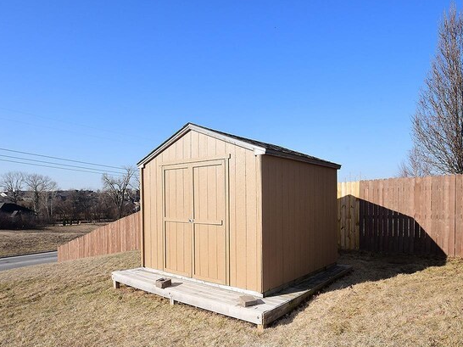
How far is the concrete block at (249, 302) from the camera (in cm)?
397.7
